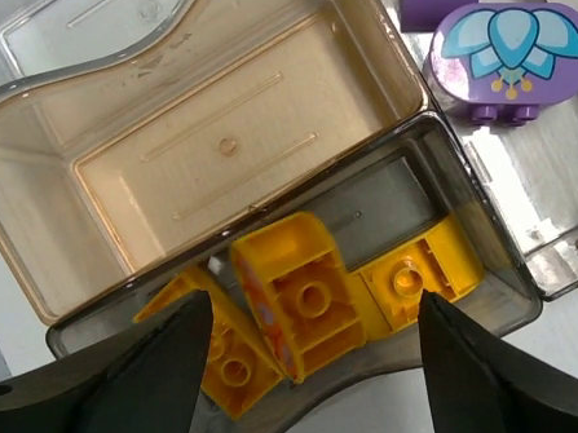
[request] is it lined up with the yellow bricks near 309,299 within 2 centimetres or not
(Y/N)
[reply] N
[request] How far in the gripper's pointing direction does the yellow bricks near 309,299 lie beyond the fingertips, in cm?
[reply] 2.9
